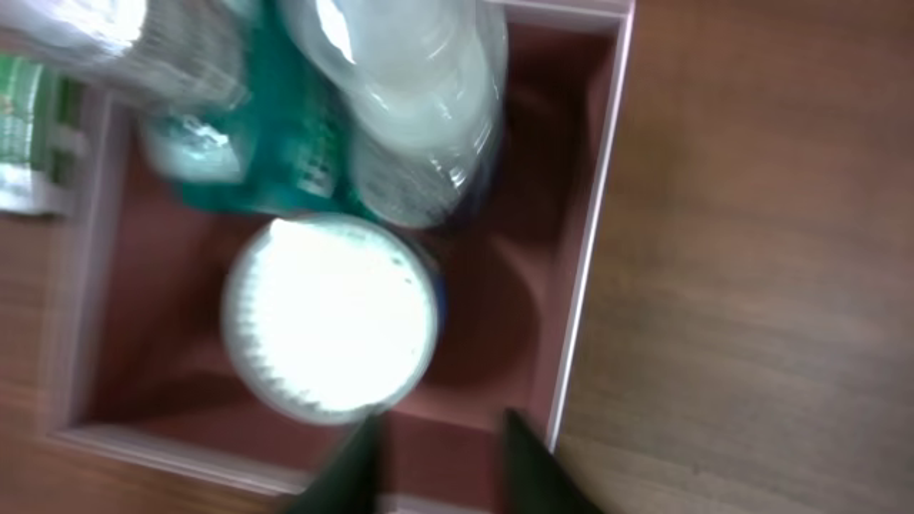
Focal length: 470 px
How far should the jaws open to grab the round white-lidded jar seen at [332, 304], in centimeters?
8.7 cm.
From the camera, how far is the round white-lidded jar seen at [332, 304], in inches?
7.0 in.
